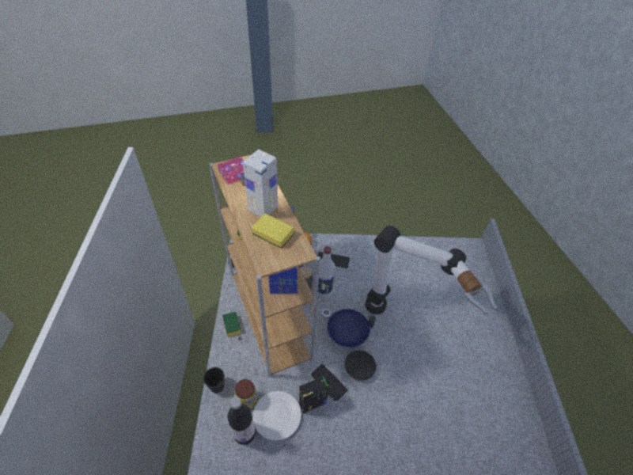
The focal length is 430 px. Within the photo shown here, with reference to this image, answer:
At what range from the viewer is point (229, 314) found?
175.8 cm

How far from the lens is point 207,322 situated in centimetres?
282.0

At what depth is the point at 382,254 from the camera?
1567 millimetres

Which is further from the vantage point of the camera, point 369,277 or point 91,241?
point 369,277

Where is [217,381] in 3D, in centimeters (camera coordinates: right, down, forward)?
(-37.2, 54.2, 160.7)

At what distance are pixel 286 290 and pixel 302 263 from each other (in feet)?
0.649

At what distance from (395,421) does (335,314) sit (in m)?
0.465

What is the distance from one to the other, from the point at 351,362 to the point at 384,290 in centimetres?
31.4

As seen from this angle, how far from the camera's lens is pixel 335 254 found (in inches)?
79.65

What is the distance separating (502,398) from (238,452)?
3.233ft

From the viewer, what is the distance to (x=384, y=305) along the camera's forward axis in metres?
1.819

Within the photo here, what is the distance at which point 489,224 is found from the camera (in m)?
2.054

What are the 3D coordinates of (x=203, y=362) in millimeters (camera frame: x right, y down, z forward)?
(-694, 772, 2638)

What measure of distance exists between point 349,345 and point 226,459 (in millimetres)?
599

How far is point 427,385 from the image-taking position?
5.354ft

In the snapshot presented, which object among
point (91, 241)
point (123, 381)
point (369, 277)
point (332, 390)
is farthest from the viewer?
point (369, 277)

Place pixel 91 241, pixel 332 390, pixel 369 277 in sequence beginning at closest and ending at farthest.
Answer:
pixel 91 241, pixel 332 390, pixel 369 277

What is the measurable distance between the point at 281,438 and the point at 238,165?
940 mm

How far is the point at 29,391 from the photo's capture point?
1124 mm

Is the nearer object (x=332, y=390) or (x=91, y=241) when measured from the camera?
(x=91, y=241)

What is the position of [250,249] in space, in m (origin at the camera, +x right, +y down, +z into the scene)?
(-0.187, 0.035, 1.211)

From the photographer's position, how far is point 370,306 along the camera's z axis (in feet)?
5.943
